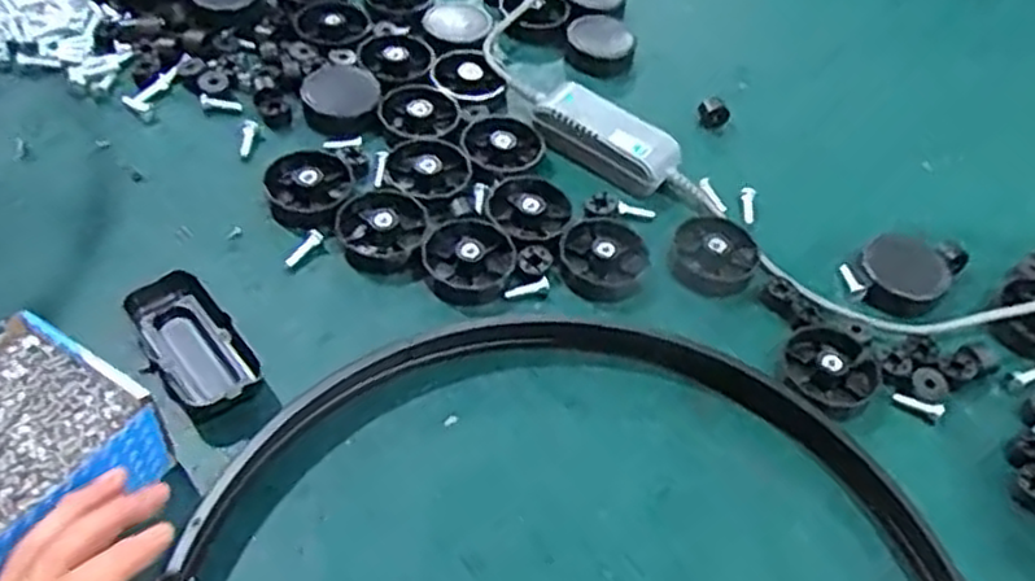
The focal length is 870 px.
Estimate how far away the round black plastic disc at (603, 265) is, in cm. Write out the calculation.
Edge pixels: (558, 260), (649, 260)
Physical size ≈ 6.9 cm
Apparent size = 649 - 558 = 91 px
Depth = focal length · physical size / apparent size = 870 · 6.9 / 91 = 66.0 cm
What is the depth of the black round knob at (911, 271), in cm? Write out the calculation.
Edge pixels: (865, 275), (953, 276)
Physical size ≈ 6.8 cm
Apparent size = √((953 - 865)² + (276 - 275)²) = 88 px
Depth = focal length · physical size / apparent size = 870 · 6.8 / 88 = 67.2 cm
